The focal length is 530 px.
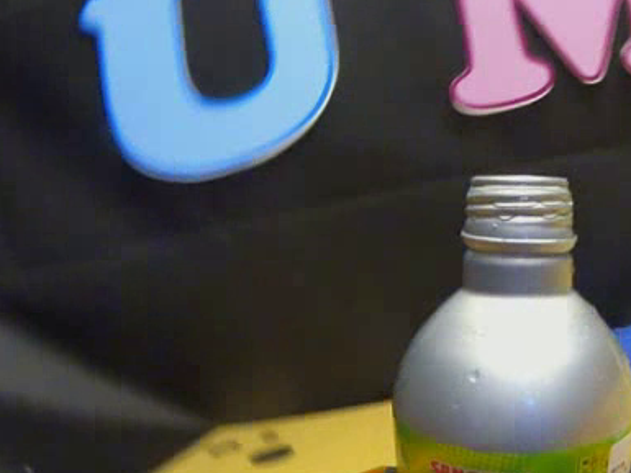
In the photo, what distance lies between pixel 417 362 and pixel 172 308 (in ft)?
1.881

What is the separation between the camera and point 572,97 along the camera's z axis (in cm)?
50.6

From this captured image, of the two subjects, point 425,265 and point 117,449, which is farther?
point 117,449

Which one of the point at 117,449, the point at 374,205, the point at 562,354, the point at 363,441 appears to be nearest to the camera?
the point at 562,354

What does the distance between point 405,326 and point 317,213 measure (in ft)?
0.556

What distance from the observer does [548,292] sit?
0.336 ft

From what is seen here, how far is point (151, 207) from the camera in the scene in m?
0.619

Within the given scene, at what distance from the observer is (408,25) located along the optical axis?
20.54 inches

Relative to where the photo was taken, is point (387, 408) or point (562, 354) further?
point (387, 408)

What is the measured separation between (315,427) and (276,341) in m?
0.121

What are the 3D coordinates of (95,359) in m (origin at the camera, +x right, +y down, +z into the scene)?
(-0.333, 0.188, 0.697)

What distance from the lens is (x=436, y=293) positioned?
0.560 metres

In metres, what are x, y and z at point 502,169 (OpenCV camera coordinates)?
(0.195, -0.082, 0.531)

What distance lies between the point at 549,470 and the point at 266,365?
566mm

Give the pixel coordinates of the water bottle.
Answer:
[515, 434]

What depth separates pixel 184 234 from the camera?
61.4cm

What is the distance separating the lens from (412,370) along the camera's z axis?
0.110 m

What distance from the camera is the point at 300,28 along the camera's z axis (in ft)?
1.758
